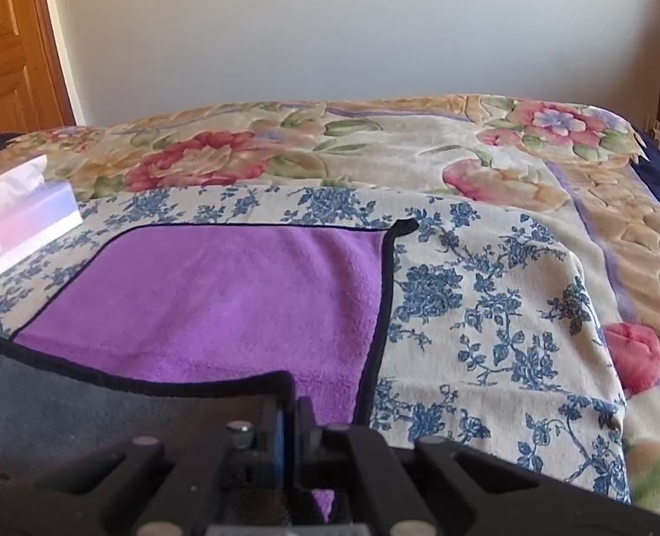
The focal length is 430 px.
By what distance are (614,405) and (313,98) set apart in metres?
1.42

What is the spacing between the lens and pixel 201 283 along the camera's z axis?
0.30 metres

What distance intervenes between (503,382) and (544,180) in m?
0.36

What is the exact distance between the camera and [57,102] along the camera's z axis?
1455 mm

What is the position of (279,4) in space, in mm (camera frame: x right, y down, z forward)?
(-146, -885, 1244)

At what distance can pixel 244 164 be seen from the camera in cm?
56.5

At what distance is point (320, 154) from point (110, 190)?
0.983 ft

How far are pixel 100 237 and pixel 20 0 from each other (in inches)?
63.16

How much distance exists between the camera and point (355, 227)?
368 mm

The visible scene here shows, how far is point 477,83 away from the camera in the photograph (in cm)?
126.7

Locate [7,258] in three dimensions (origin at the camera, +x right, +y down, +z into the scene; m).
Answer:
(-0.323, -0.017, 0.347)

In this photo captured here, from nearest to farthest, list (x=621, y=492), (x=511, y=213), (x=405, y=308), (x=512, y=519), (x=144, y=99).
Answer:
(x=512, y=519) < (x=621, y=492) < (x=405, y=308) < (x=511, y=213) < (x=144, y=99)

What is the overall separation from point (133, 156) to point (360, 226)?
489 millimetres

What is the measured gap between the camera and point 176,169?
59.1 cm

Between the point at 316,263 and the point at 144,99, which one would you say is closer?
the point at 316,263

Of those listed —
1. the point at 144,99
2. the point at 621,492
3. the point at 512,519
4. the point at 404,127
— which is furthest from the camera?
the point at 144,99

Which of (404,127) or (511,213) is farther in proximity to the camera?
(404,127)

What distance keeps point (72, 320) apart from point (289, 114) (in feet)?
1.84

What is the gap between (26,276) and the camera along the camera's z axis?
1.111 feet

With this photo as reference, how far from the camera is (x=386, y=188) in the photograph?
432mm

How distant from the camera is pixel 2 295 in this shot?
1.027 ft

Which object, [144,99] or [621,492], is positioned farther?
[144,99]

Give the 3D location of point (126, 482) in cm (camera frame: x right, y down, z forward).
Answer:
(-3.5, 3.7, 6.2)
